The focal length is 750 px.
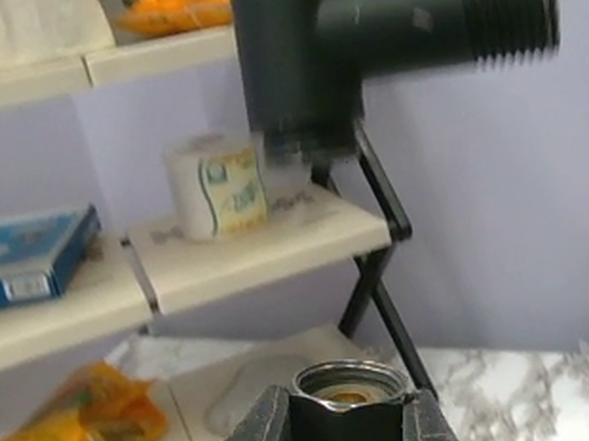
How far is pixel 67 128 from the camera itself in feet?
3.525

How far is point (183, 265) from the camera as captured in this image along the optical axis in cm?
73.4

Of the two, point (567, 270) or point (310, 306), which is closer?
point (567, 270)

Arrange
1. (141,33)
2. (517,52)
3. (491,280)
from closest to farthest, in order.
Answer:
(517,52)
(141,33)
(491,280)

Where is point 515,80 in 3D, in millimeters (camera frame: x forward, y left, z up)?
(827, -246, 154)

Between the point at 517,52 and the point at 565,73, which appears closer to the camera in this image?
the point at 517,52

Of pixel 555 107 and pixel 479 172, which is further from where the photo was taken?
pixel 479 172

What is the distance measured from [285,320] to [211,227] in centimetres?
29.6

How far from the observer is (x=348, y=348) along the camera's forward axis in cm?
92.4

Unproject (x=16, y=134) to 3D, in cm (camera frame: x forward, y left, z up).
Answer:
(100.0, 34.6, 10.4)

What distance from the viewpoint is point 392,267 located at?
3.238 feet

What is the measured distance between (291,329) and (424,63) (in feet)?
3.015

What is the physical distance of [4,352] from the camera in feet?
2.099

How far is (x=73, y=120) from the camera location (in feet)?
3.561

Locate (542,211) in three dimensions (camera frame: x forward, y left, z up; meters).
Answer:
(0.868, -0.296, 0.011)

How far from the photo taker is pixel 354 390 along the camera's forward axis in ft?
0.474

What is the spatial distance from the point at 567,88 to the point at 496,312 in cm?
29.8

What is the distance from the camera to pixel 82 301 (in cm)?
69.8

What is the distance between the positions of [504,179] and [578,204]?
0.091 meters

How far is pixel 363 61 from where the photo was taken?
14.6 cm

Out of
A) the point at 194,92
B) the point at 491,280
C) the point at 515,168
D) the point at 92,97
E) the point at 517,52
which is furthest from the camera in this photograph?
the point at 92,97

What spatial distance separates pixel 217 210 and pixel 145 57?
204 millimetres

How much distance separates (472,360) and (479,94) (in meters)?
0.316
